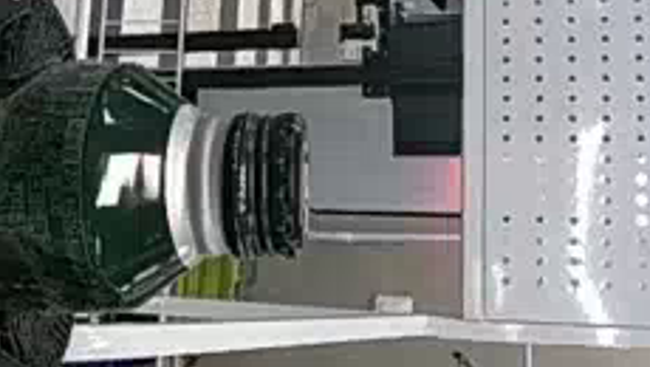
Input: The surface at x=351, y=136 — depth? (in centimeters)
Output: 217.8 cm.
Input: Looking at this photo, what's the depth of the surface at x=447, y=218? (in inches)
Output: 81.8 in.
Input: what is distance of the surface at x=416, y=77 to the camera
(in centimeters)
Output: 142.0 cm.
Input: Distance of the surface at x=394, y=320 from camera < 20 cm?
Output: No.
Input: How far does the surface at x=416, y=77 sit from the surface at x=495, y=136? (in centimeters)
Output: 95.6 cm.
